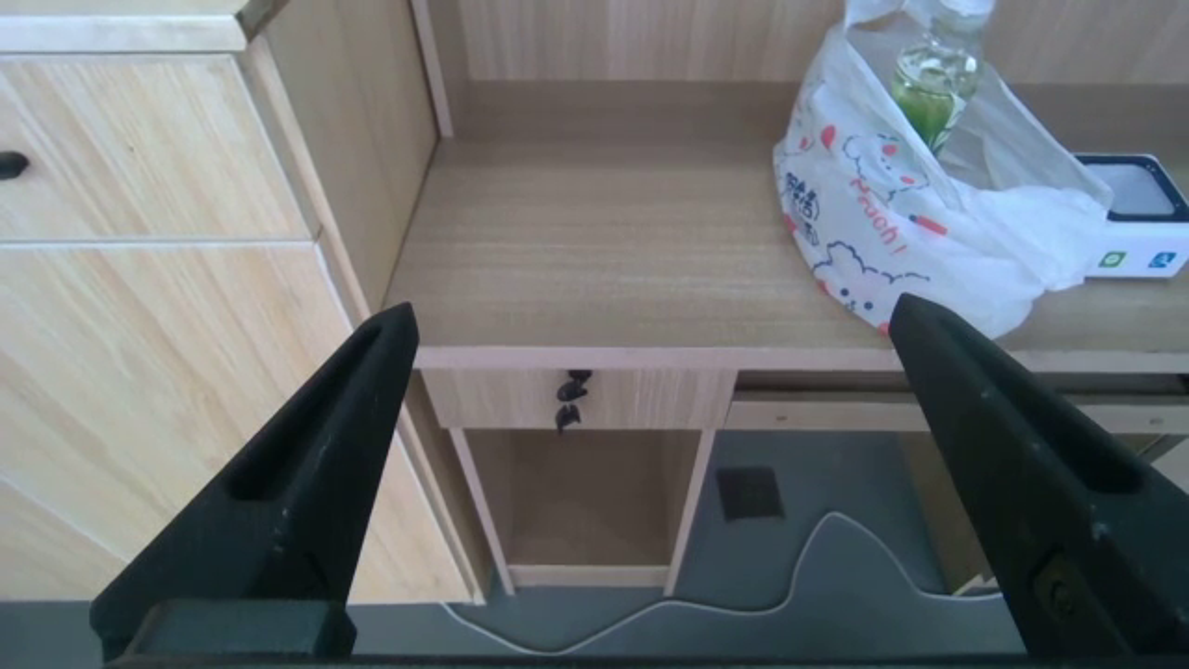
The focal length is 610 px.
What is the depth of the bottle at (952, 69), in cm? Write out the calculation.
Real span ≈ 5.8 cm
Endpoints: (913, 46), (978, 85)
Apparent span = √((978 - 913)² + (85 - 46)²) = 76 px
Distance from the camera = focal length × real span / apparent span = 610 × 5.8 / 76 = 46.6 cm
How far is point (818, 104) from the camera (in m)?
0.510
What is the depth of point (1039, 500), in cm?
8.4
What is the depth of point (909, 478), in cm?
106.4
